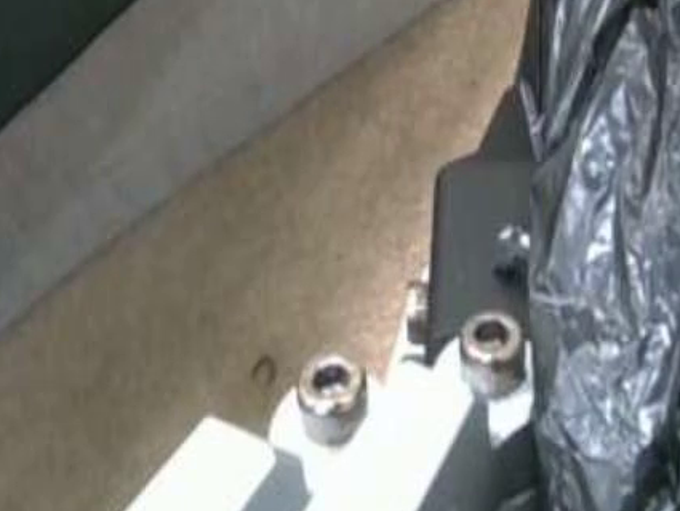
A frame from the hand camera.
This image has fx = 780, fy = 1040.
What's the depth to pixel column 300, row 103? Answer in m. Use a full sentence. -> In camera coordinates, pixel column 300, row 103 has a depth of 0.582 m.
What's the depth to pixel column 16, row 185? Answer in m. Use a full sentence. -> In camera coordinates, pixel column 16, row 185 has a depth of 0.496 m.
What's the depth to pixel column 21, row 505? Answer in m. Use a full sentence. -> In camera coordinates, pixel column 21, row 505 has a depth of 0.528 m.
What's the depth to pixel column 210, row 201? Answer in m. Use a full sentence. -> In camera coordinates, pixel column 210, row 201 has a depth of 0.570 m.
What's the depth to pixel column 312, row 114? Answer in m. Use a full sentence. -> In camera coordinates, pixel column 312, row 114 has a depth of 0.581 m.
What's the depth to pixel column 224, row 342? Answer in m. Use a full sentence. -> In camera coordinates, pixel column 224, row 342 has a depth of 0.524 m.
